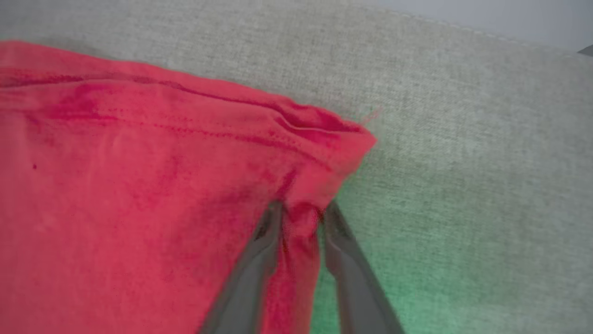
### Camera-to-surface at (39, 109) range?
approximately 10.2 cm

